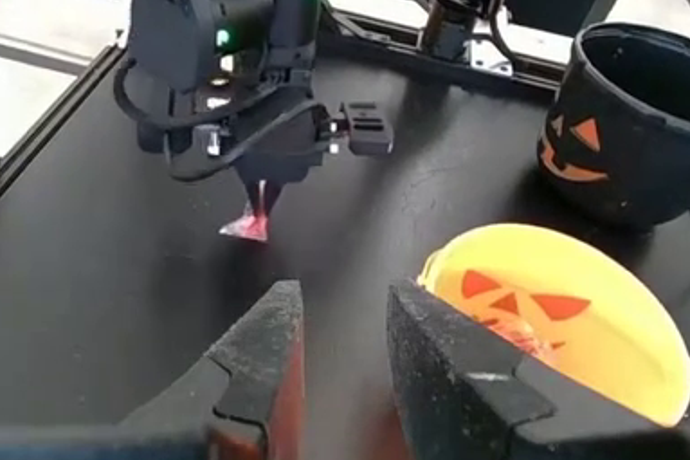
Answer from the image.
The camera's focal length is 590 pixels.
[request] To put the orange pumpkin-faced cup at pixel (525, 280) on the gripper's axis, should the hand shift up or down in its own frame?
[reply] Down
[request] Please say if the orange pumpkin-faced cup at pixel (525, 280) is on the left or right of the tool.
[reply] right
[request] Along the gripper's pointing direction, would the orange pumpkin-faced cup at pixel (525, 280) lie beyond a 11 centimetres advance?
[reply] Yes
